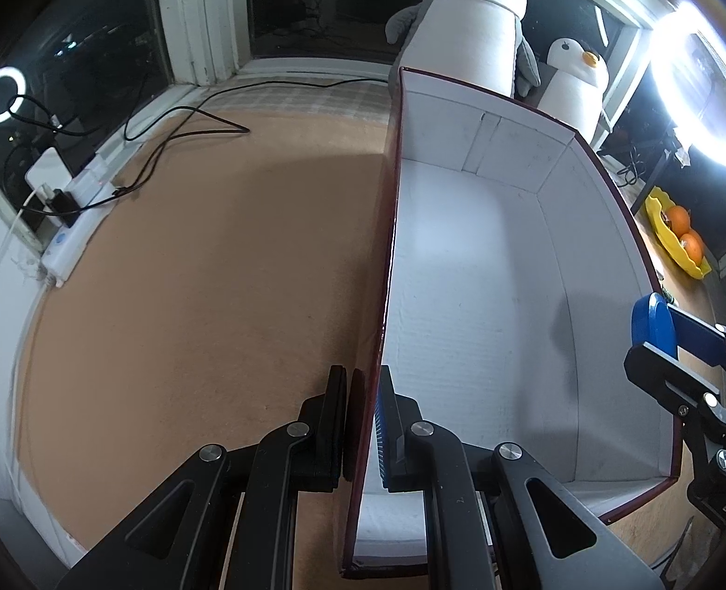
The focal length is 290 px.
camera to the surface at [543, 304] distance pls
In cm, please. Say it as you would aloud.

Twenty-one centimetres

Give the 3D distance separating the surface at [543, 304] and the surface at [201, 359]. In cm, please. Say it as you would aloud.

Twenty-seven centimetres

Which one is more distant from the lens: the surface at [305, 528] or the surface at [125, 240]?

The surface at [125, 240]

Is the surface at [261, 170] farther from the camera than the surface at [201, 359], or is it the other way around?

The surface at [261, 170]

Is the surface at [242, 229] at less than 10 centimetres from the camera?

No

